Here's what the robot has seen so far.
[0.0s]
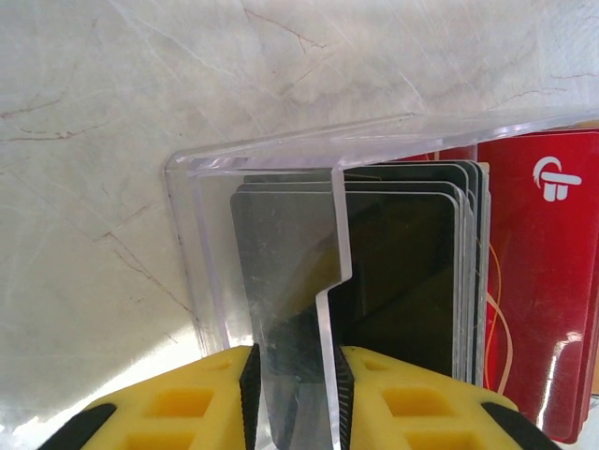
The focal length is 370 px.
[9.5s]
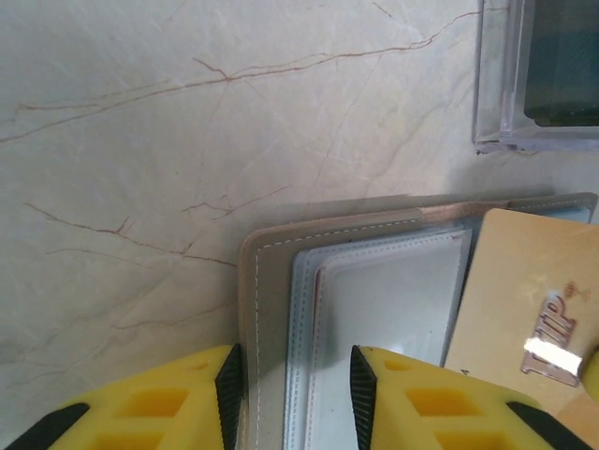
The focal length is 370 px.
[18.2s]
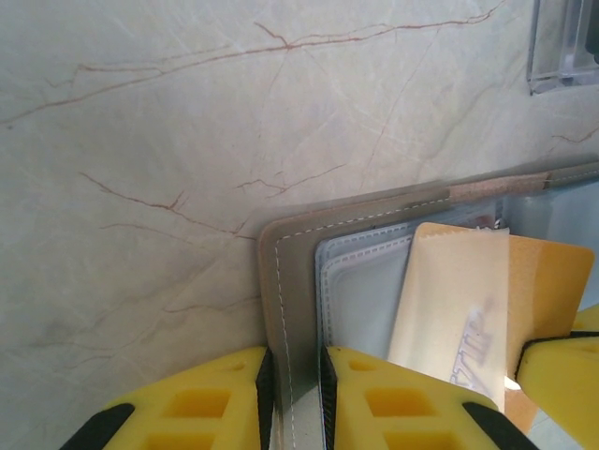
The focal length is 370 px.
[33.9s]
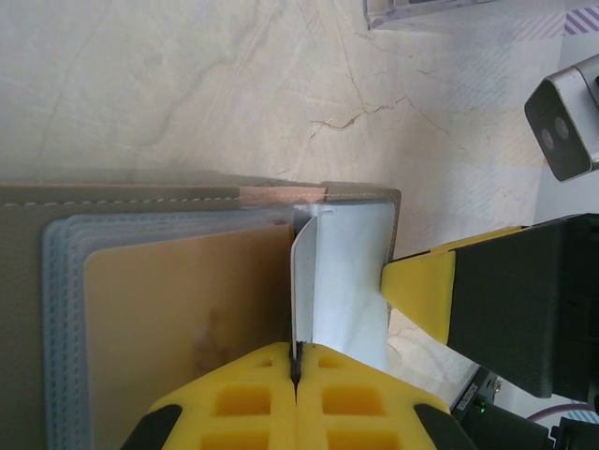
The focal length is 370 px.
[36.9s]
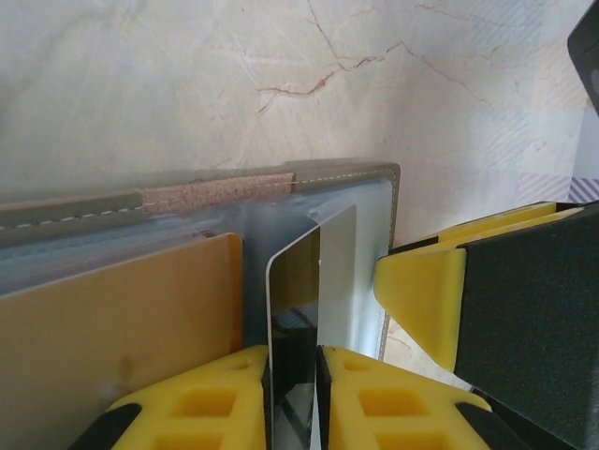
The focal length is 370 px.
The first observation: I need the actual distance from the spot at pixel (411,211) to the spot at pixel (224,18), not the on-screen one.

6.8 cm.

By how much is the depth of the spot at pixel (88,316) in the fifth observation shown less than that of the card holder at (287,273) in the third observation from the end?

2.1 cm.

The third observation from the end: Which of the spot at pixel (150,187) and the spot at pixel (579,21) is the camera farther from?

The spot at pixel (579,21).

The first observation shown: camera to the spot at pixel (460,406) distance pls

6.1 cm.

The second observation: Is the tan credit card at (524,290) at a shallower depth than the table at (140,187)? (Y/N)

N.

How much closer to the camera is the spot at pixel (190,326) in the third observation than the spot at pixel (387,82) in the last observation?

4.8 cm.

